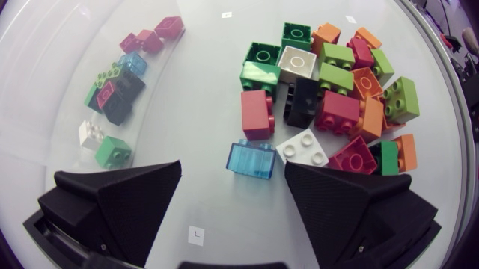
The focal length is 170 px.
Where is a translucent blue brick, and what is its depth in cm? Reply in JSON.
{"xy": [251, 158], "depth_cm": 11.2}
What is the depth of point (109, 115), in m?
0.126
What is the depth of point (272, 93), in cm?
13.9
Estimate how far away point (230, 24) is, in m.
0.210
